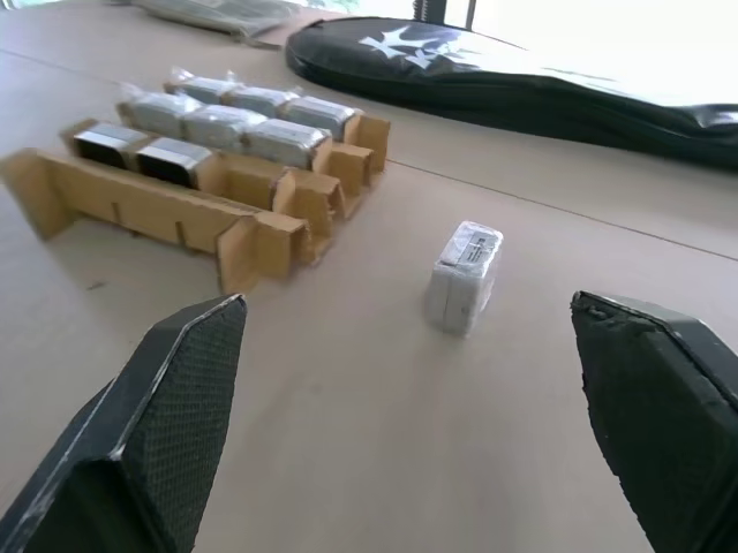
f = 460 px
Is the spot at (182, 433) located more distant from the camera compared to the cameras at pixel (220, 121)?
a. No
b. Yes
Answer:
a.
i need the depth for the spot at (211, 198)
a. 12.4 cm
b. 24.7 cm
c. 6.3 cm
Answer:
b.
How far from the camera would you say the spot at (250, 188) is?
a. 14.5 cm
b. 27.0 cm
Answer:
b.
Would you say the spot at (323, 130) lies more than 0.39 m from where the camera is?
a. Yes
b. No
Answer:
b.
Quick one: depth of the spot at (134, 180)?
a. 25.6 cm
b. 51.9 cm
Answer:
a.
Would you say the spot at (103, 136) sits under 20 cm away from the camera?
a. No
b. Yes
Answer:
a.
